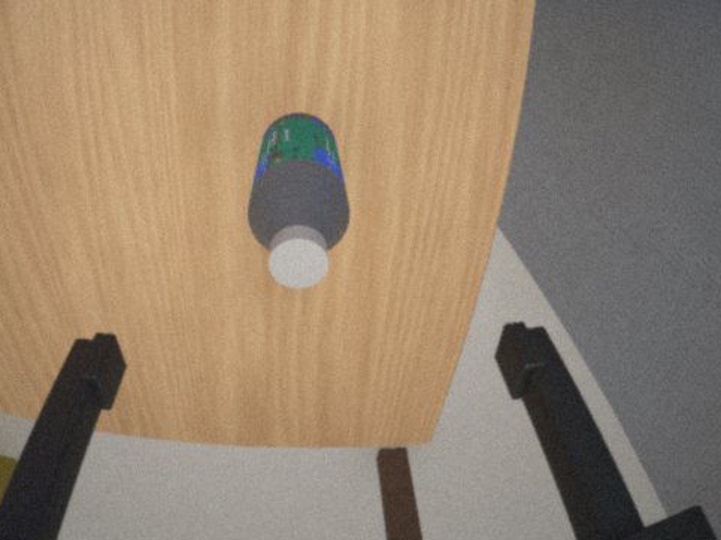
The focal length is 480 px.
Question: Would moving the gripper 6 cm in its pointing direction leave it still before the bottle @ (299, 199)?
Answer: Yes

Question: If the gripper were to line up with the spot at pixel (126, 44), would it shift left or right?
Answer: Left

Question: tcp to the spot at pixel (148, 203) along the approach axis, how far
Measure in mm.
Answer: 265 mm

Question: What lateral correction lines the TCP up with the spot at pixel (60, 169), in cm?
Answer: Left 21.6 cm

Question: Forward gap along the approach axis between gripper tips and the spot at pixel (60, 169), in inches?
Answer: 10.5 in

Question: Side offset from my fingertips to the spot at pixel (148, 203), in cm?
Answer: Left 13.5 cm

